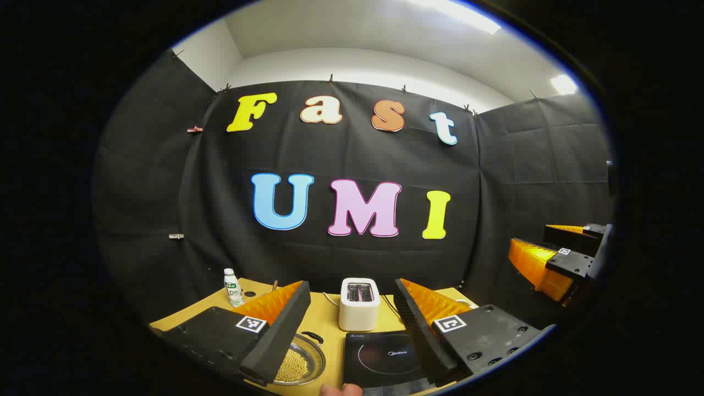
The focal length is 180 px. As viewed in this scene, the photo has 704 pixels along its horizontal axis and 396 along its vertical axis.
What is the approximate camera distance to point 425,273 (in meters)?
0.93

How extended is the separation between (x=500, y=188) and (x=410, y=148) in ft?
2.14

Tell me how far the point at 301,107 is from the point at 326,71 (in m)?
0.41

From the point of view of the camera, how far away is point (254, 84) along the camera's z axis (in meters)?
0.81

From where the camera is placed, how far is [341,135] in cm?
88.8

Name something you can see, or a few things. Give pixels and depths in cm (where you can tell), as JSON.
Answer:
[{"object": "small white bottle", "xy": [232, 286], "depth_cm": 46.1}, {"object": "flat black induction cooktop", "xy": [382, 357]}, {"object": "white toaster", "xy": [359, 303], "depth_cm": 45.0}, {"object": "yellow wooden table", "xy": [324, 322], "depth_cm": 51.0}, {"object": "pot", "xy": [299, 363]}]

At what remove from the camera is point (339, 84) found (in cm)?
88.2

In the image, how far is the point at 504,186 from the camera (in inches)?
31.43

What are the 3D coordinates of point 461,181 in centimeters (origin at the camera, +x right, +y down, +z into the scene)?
(64.8, -14.6, 94.8)

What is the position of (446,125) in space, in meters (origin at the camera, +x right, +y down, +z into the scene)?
(0.593, -0.568, 0.942)

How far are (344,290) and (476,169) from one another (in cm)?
110.6

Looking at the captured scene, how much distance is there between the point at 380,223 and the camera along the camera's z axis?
90.2 cm

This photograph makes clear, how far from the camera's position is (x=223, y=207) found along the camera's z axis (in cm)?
77.5

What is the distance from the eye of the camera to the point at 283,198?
2.808ft

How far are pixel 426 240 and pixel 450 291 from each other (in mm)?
374
